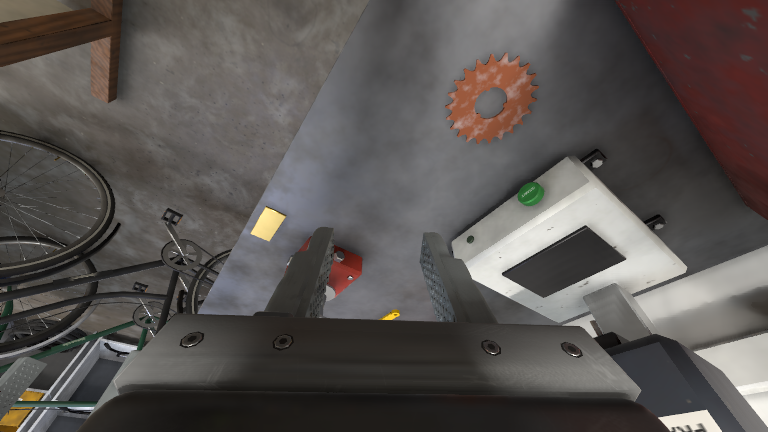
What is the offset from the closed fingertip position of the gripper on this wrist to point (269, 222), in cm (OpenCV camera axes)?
(-17.0, -0.7, 25.7)

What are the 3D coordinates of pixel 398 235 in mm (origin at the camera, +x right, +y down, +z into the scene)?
(23, 31, 442)

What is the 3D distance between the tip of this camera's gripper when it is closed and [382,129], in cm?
19.6

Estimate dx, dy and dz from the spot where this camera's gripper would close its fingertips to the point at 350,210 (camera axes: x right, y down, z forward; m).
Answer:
(-0.046, -0.025, 0.244)

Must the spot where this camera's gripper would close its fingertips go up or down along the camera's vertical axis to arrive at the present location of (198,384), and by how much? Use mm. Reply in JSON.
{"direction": "down", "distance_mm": 17}

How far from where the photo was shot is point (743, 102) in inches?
8.15

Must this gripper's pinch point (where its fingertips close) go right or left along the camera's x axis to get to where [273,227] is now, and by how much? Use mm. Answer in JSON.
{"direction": "left", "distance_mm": 167}

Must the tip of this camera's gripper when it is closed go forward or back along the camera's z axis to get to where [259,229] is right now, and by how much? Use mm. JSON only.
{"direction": "forward", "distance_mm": 267}

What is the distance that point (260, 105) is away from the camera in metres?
1.183

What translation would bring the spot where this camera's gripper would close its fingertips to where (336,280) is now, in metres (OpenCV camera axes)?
(-0.076, 0.090, 0.297)

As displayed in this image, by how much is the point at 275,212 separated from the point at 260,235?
6.2 cm

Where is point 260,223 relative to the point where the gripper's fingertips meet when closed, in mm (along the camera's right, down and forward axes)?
(-185, -5, 259)

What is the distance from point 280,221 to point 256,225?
4.0 centimetres

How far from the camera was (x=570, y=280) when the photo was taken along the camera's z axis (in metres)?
0.393

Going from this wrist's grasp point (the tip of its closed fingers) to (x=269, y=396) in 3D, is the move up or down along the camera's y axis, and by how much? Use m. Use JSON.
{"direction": "down", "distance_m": 0.018}

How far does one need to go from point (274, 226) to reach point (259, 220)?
23mm

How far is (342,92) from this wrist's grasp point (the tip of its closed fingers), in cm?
20.1

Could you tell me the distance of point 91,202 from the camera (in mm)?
1567

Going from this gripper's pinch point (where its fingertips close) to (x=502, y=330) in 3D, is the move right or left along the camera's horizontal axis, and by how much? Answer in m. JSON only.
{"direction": "right", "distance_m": 0.035}

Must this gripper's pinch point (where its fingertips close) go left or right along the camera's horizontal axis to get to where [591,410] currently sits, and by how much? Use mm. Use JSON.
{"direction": "right", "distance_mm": 44}
